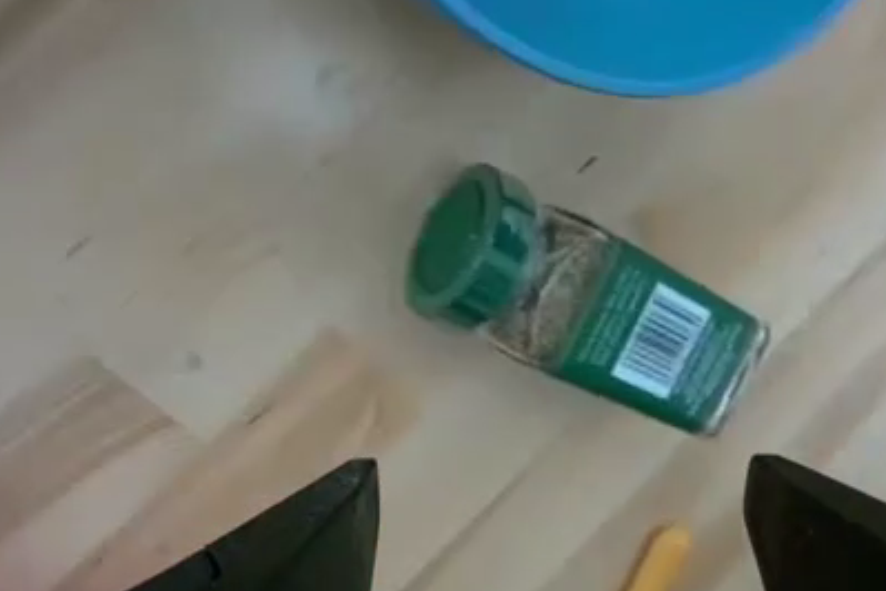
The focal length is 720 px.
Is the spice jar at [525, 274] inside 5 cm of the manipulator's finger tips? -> no
